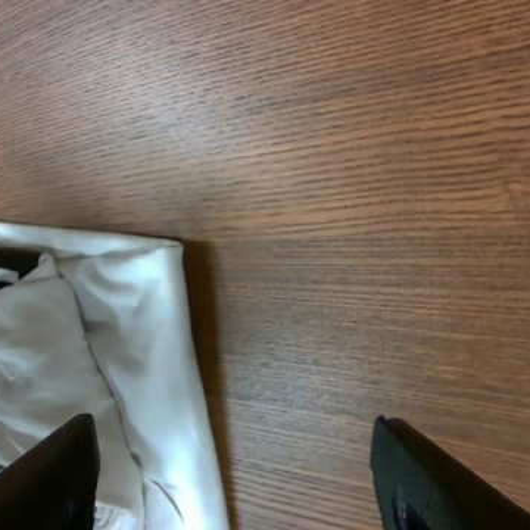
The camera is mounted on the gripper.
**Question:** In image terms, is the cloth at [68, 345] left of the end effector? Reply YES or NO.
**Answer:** YES

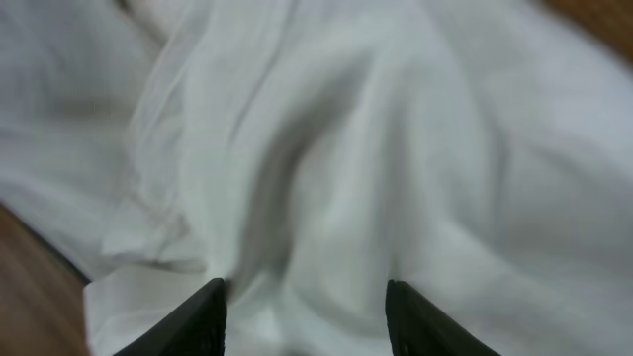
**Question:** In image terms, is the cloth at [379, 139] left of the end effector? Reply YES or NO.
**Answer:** NO

